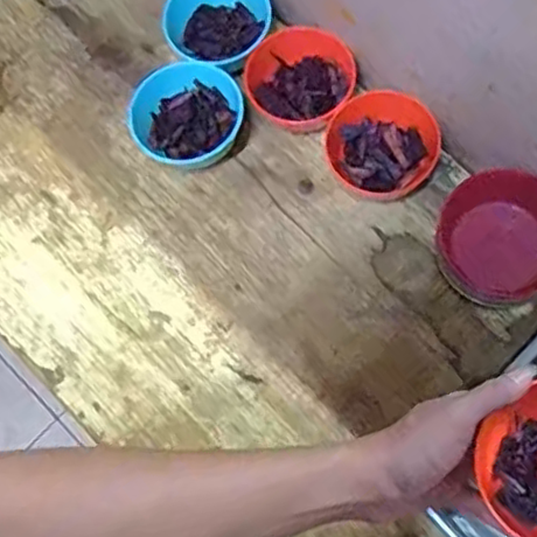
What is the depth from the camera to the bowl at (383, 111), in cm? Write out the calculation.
Edges: (322, 144), (442, 144)
True size across the line of sight: about 12.1 cm
Apparent size = 442 - 322 = 120 px
Focal length: about 710 px
Depth = focal length * true size / apparent size = 710 * 12.1 / 120 = 71.6 cm
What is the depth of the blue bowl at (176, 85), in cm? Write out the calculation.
Edges: (126, 112), (244, 112)
True size across the line of sight: about 12.1 cm
Apparent size = 244 - 126 = 118 px
Depth = focal length * true size / apparent size = 710 * 12.1 / 118 = 72.8 cm
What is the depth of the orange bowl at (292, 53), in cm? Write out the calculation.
Edges: (242, 77), (357, 77)
True size across the line of sight: about 11.9 cm
Apparent size = 357 - 242 = 115 px
Depth = focal length * true size / apparent size = 710 * 11.9 / 115 = 73.5 cm
